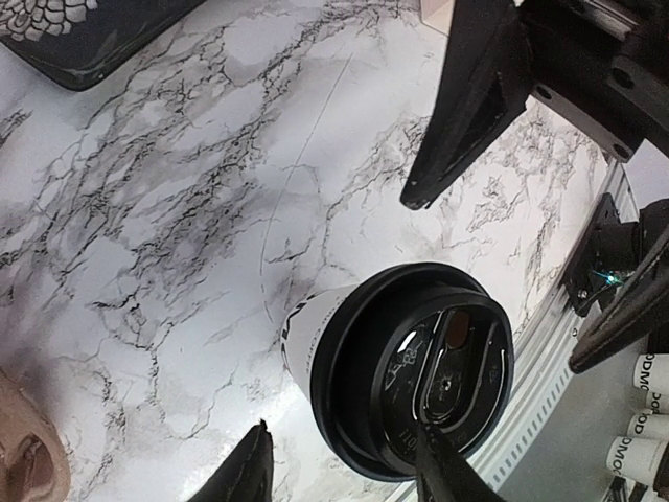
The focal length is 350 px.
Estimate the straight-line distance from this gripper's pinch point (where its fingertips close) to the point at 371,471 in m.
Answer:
0.030

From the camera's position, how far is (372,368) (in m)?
0.103

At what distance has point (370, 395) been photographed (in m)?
0.100

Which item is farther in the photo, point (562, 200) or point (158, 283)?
point (562, 200)

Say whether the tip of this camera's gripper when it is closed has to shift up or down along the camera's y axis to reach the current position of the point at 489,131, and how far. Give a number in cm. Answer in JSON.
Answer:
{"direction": "up", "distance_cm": 10.2}

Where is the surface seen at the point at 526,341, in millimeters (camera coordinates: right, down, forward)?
(185, 83, 313)

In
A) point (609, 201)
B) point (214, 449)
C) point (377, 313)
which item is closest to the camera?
point (377, 313)

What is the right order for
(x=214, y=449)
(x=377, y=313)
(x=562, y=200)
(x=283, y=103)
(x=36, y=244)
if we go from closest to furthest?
1. (x=377, y=313)
2. (x=36, y=244)
3. (x=214, y=449)
4. (x=283, y=103)
5. (x=562, y=200)

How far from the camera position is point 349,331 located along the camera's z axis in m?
0.112

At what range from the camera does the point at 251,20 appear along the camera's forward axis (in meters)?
0.217

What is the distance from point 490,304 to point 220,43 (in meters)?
0.236

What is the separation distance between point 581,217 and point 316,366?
416 millimetres

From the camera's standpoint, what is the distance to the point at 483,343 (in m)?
0.121

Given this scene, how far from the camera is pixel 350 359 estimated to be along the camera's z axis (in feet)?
0.358

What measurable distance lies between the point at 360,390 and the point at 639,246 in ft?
1.334

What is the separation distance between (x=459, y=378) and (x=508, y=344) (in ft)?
0.081

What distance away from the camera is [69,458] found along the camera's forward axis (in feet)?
0.498

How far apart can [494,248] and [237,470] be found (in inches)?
11.25

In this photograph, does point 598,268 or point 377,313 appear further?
point 598,268

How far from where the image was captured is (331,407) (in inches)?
4.28

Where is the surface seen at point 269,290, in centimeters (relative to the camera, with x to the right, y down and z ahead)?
(-4.4, 2.0, 21.5)

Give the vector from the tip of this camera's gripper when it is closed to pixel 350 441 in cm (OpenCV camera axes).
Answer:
(0.2, 0.9, 1.5)

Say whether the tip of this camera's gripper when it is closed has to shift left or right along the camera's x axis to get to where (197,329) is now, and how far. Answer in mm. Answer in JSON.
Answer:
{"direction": "left", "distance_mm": 86}

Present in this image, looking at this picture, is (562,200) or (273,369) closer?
(273,369)

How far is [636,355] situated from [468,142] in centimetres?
62.1

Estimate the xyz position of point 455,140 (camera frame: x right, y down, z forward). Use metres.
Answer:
(0.037, -0.038, 0.106)

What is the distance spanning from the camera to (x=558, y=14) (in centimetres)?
7.8
